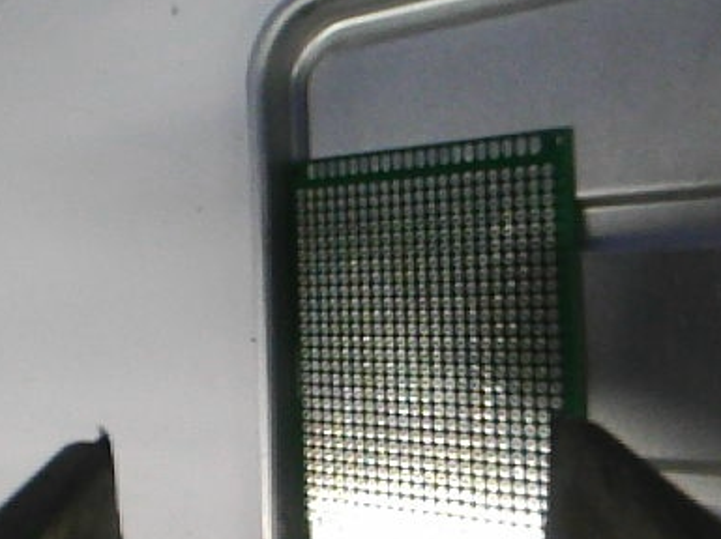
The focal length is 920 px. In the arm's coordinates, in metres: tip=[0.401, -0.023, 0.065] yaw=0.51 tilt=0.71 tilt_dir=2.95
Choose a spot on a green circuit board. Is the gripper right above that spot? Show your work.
Green circuit board: pixel (437, 354)
Where the gripper would land: (512, 443)
Error right in the picture ≈ -0.014 m
Error up in the picture ≈ 0.016 m
Picture right, in the arm's axes = (cos(yaw), sin(yaw)) = (cos(0.51), sin(0.51)) = (0.873, 0.488)
Picture up, in the arm's axes = (-sin(yaw), cos(yaw)) = (-0.488, 0.873)
Move = error right * picture right + error up * picture up = -0.014 * (0.873, 0.488) + 0.016 * (-0.488, 0.873) = (-0.020, 0.007) m
New position = tip + move = (0.401, -0.023) + (-0.020, 0.007) = (0.381, -0.016) m
Distance to move = sqrt((-0.020)^2 + 0.007^2) = 0.021 m
Lined up (within 0.02 m)? 0.021 >= 0.02, so no
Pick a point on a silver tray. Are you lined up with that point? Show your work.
Silver tray: pixel (283, 62)
Where the gripper would land: (512, 443)
Error right in the picture ≈ -0.045 m
Error up in the picture ≈ 0.076 m
Picture right, in the arm's axes = (cos(yaw), sin(yaw)) = (cos(0.51), sin(0.51)) = (0.873, 0.488)
Picture up, in the arm's axes = (-sin(yaw), cos(yaw)) = (-0.488, 0.873)
Move = error right * picture right + error up * picture up = -0.045 * (0.873, 0.488) + 0.076 * (-0.488, 0.873) = (-0.076, 0.044) m
New position = tip + move = (0.401, -0.023) + (-0.076, 0.044) = (0.325, 0.021) m
Distance to move = sqrt((-0.076)^2 + 0.044^2) = 0.088 m
Lined up (within 0.02 m)? 0.088 >= 0.02, so no
